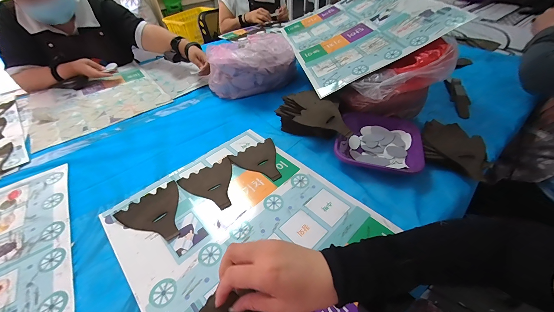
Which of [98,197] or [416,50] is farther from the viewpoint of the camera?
[416,50]

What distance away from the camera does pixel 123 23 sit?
91.0 centimetres

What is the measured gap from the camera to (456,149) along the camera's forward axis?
1.666 feet

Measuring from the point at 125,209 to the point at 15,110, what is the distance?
0.663 m

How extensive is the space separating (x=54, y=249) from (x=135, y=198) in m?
0.146

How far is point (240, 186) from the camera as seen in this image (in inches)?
19.44

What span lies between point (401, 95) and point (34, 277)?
786 mm

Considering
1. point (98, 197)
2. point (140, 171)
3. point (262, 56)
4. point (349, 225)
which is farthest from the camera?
point (262, 56)

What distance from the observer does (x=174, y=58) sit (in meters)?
0.848

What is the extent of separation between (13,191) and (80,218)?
20.6cm

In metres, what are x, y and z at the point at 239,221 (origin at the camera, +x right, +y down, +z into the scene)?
(-0.070, 0.123, 0.439)

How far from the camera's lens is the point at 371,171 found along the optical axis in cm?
48.6

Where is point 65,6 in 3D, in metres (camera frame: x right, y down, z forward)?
(-0.695, -0.489, 0.765)

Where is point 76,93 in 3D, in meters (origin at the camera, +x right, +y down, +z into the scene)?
(-0.705, -0.221, 0.819)

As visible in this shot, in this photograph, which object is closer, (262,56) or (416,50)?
(416,50)

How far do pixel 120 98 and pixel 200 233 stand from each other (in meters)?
0.616

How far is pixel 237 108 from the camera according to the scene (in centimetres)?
69.5

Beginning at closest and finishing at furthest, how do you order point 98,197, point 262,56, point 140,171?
point 98,197
point 140,171
point 262,56

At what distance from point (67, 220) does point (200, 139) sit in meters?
0.310

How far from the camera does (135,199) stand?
1.558ft

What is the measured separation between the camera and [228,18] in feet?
4.465

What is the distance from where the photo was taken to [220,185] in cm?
49.7

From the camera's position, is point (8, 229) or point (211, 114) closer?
point (8, 229)
